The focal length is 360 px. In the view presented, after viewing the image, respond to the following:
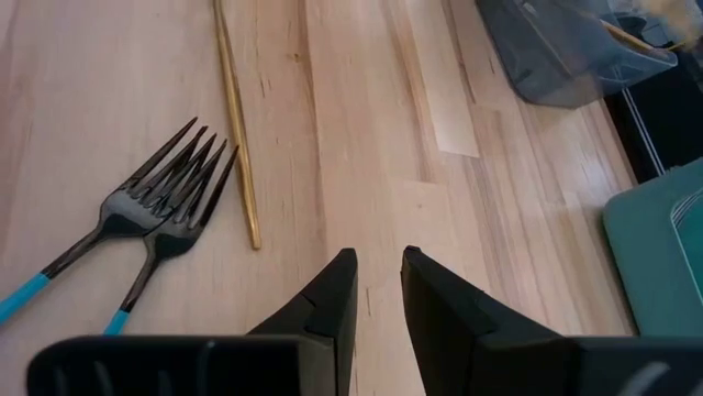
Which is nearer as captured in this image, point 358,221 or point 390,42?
point 358,221

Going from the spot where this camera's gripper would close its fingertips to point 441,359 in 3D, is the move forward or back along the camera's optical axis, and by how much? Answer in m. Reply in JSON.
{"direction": "back", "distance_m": 0.031}

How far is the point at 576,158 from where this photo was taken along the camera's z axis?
340mm

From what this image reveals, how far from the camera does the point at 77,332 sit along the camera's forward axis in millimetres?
124

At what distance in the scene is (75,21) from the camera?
0.529 feet

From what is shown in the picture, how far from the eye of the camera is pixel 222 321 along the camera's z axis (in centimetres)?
14.7

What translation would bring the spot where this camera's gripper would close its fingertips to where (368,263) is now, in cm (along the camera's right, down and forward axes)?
(-0.1, 1.5, 8.2)

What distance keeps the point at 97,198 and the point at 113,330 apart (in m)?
0.052

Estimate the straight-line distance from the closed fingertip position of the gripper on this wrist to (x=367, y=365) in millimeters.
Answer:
86

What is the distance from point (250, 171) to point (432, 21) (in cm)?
22.4

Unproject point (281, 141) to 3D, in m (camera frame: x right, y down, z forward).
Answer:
(-0.037, -0.032, 0.191)

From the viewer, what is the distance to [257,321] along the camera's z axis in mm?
154

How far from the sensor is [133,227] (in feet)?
0.461

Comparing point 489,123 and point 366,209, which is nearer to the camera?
point 366,209

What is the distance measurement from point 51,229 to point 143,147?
0.047 m

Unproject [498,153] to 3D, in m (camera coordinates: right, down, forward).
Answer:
(0.118, -0.037, 0.283)

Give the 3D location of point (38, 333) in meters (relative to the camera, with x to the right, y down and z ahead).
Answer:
(-0.105, 0.045, 0.119)

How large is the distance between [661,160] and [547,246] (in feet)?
0.788

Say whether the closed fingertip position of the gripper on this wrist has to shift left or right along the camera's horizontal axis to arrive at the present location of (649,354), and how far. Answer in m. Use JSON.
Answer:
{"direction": "right", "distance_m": 0.020}

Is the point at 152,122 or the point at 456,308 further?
the point at 152,122

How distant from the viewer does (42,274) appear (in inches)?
4.73

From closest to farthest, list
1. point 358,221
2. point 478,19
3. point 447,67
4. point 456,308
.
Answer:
point 456,308 < point 358,221 < point 447,67 < point 478,19

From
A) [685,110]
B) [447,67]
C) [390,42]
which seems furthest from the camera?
[685,110]

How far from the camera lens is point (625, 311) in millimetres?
290

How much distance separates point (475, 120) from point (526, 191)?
0.230 feet

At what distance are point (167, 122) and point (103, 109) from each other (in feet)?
0.083

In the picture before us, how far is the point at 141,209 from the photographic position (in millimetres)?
144
